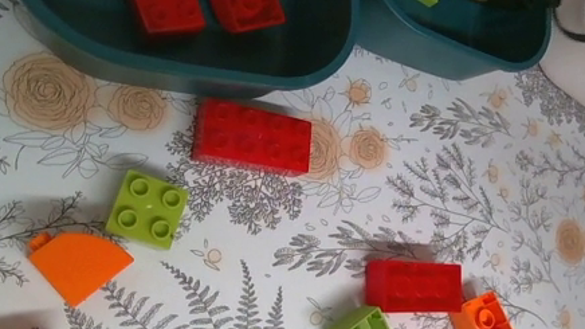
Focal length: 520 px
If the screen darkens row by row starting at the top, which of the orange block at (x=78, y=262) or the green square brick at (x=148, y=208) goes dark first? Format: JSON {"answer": "the green square brick"}
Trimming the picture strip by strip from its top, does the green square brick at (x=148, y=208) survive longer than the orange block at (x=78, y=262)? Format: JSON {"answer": "no"}
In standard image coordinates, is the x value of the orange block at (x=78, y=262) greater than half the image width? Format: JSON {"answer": "no"}
